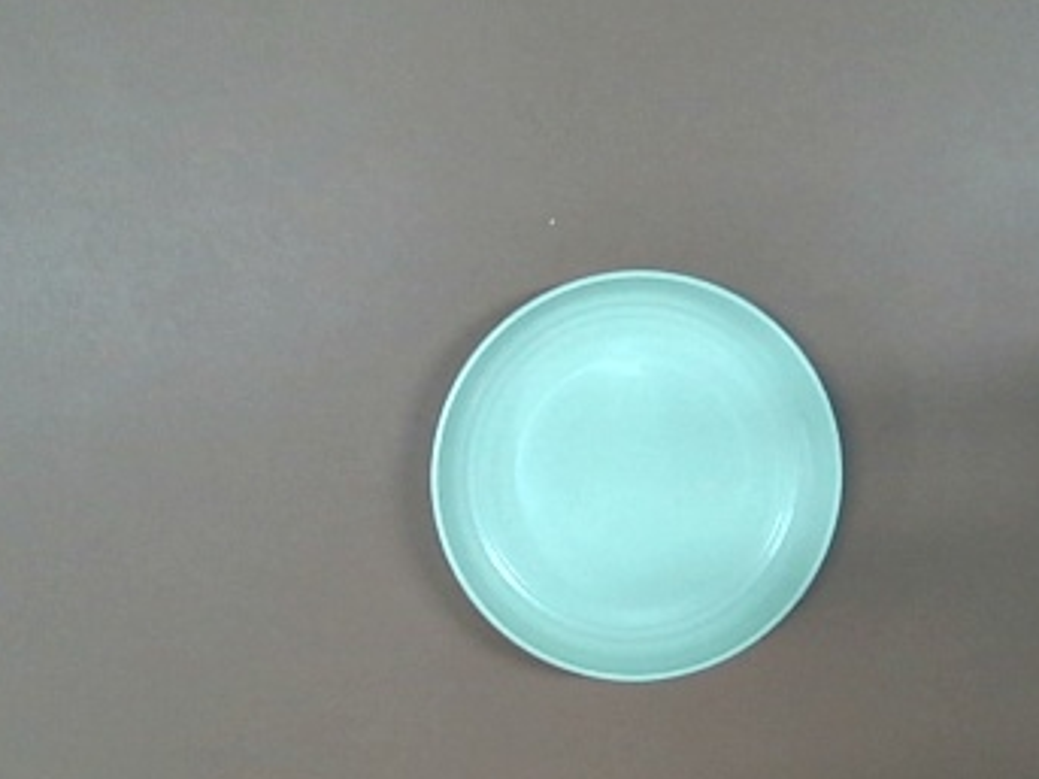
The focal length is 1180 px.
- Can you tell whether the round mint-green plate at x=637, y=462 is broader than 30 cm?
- no
